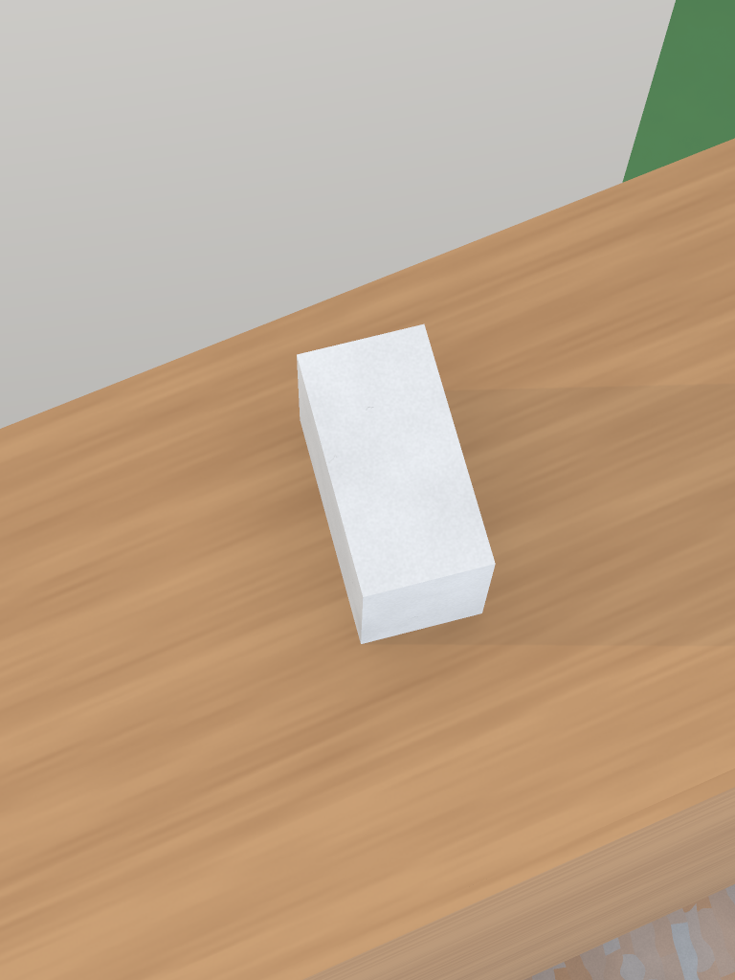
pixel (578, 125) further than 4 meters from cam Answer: No.
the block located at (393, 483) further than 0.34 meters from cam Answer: Yes.
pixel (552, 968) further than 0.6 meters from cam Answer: Yes.
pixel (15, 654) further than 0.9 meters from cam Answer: No.
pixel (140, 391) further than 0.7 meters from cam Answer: No.
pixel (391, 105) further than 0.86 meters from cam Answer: Yes.
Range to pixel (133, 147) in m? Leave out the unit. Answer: 1.426
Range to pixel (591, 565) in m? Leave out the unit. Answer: 0.494
